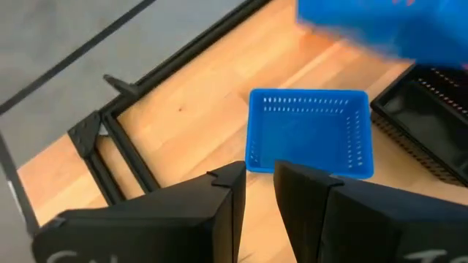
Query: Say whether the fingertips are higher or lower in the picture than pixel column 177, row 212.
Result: higher
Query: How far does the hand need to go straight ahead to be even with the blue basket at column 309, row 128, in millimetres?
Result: 252
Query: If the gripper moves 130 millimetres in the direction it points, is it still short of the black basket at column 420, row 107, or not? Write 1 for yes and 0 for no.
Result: 1
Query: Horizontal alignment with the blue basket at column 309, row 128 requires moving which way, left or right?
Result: right
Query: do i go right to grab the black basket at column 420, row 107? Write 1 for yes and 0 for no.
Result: 1
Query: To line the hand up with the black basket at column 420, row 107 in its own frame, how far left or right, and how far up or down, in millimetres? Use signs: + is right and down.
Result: [271, 29]
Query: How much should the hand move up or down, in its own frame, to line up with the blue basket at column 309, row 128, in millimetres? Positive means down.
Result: 63
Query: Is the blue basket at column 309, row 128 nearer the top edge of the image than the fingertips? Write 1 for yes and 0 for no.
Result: 1
